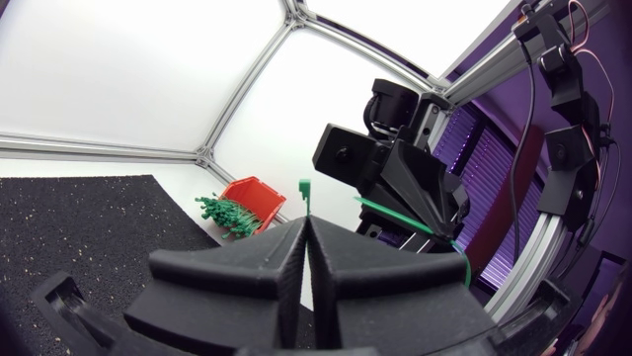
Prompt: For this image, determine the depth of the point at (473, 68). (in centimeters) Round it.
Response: 47 cm

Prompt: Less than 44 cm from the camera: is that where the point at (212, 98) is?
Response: No

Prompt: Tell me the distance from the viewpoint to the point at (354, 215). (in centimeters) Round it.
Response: 81 cm

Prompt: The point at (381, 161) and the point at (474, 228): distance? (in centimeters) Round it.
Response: 293 cm

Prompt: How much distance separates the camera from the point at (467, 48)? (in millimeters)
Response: 448 mm

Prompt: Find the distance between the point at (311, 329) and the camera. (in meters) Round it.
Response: 0.37 m

